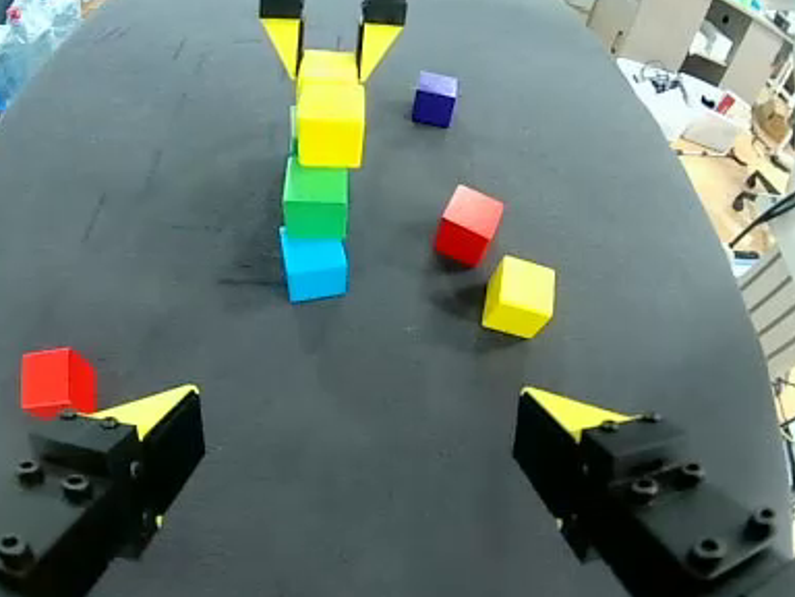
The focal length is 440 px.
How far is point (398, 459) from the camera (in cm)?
18.7
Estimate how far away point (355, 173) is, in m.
0.295
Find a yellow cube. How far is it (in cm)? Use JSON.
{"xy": [518, 297], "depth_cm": 21.0}
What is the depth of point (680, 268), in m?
0.264
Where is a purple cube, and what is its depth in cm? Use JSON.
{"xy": [435, 90], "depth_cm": 31.0}
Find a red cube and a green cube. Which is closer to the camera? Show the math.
Red cube: pixel (468, 224), depth ≈ 23.6 cm
Green cube: pixel (311, 189), depth ≈ 20.4 cm
Comparison: 20.4 < 23.6
Closer: green cube
